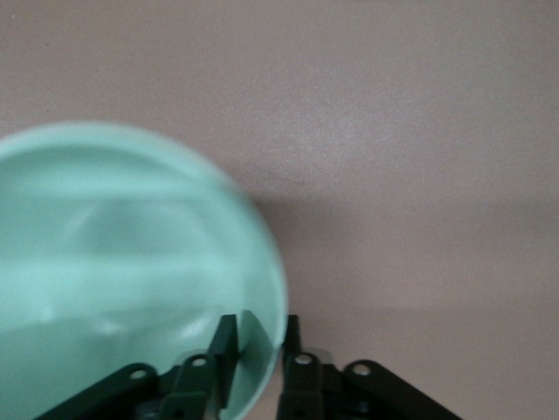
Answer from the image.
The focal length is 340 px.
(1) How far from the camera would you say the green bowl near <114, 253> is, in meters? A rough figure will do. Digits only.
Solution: 0.16
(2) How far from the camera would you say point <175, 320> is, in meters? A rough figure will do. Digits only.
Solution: 0.16
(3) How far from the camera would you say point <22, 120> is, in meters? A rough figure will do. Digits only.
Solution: 0.16
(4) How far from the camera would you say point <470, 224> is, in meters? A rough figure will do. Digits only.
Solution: 0.17
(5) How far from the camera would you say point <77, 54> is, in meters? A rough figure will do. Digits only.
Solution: 0.16
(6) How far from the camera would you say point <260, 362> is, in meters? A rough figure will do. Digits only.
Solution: 0.14
